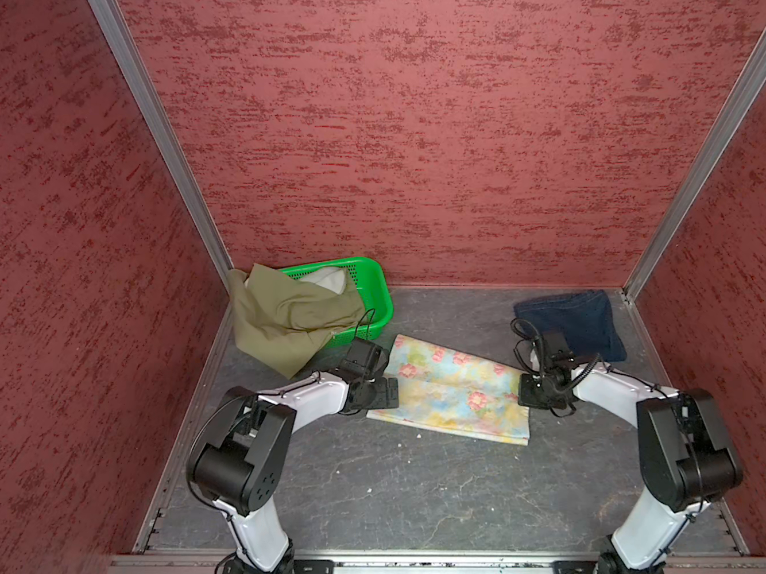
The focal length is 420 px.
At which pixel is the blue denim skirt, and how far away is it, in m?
(591, 325), 1.110 m
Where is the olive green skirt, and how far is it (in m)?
(282, 320), 1.141 m
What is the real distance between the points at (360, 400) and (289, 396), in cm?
21.9
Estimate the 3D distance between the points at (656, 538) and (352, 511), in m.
0.534
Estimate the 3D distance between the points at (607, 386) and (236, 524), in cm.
55.7
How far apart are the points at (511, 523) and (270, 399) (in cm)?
56.3
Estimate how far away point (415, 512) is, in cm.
83.7
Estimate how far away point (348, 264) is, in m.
1.181
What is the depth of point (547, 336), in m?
0.805
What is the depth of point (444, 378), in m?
1.034
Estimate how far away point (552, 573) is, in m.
0.775
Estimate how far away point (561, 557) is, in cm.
89.3
